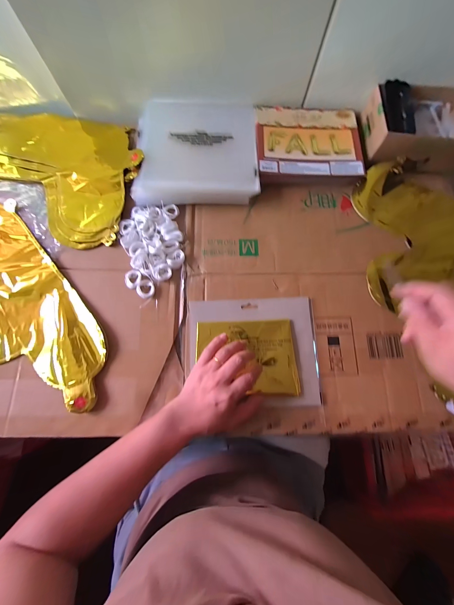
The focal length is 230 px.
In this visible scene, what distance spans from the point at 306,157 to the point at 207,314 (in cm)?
34.5

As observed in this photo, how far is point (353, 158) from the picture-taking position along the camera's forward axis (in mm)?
426

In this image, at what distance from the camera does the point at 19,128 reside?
0.478m

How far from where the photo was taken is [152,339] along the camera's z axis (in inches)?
14.36

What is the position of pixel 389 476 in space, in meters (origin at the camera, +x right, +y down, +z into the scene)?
(0.408, 0.436, 0.581)

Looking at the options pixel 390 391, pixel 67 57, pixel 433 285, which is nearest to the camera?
pixel 433 285

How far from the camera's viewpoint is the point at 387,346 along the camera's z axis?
0.373 metres

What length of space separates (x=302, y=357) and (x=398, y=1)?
30.76 inches

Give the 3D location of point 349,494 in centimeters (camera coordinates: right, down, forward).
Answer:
(33.8, 53.3, 64.3)

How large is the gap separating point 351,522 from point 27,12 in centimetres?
123.2

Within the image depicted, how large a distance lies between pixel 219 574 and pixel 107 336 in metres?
0.299

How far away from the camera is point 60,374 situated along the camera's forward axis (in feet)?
1.151

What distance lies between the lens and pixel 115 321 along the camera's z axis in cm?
36.8

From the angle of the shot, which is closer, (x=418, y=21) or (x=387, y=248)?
(x=387, y=248)

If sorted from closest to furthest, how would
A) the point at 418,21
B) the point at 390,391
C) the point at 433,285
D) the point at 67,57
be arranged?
the point at 433,285
the point at 390,391
the point at 67,57
the point at 418,21

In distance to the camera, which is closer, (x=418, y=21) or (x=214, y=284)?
(x=214, y=284)

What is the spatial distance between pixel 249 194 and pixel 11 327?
444 mm

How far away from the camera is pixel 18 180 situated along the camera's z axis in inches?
17.46

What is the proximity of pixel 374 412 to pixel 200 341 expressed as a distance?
0.284m

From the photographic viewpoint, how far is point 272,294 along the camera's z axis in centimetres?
38.6

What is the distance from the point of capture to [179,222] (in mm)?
419

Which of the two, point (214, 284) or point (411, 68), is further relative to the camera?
point (411, 68)

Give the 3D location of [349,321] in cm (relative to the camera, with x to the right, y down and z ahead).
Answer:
(20.0, 3.0, 38.0)
